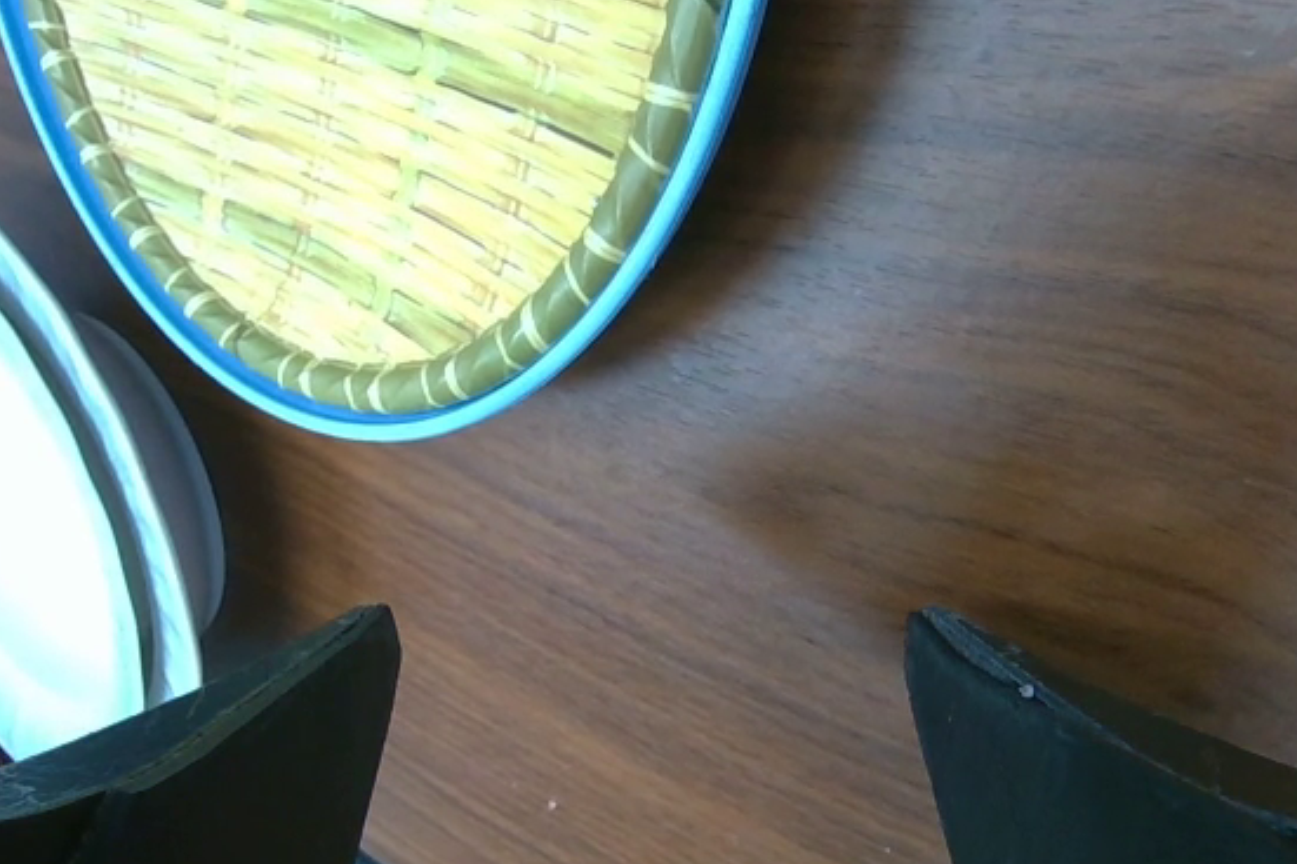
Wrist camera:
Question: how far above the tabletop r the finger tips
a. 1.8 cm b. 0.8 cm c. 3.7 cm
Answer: c

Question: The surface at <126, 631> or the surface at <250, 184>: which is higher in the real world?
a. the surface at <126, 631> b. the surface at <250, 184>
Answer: a

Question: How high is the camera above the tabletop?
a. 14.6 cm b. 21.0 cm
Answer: a

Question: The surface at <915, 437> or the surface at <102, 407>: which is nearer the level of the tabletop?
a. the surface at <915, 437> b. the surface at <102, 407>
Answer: a

